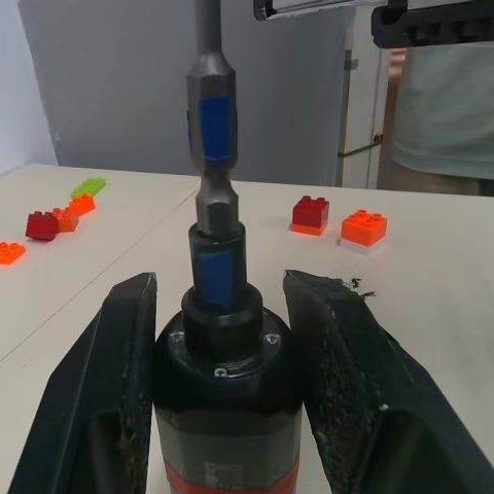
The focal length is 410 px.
Does the small red toy brick at pixel <41, 223> fit in 2 centimeters of space side to side? (Y/N) -> N
